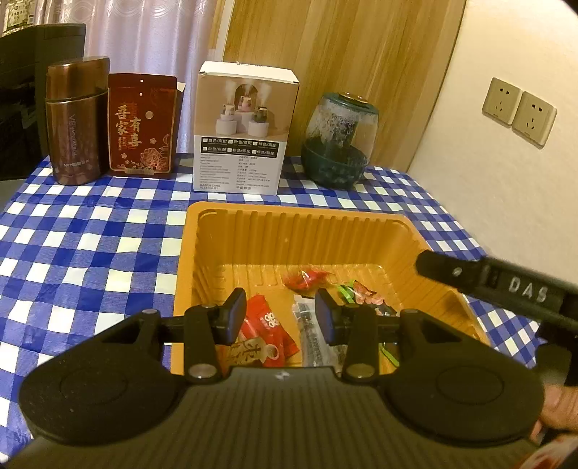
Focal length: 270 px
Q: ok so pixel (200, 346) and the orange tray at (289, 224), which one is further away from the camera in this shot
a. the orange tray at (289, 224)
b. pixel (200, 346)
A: a
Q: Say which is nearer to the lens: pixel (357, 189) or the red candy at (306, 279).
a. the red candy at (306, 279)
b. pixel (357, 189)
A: a
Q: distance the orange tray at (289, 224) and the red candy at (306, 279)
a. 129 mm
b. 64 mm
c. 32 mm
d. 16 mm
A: b
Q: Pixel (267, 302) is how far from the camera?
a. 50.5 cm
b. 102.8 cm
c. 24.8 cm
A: c
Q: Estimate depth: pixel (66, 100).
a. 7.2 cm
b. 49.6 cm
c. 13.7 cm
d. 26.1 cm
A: d
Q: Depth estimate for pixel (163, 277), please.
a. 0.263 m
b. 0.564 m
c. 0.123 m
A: a
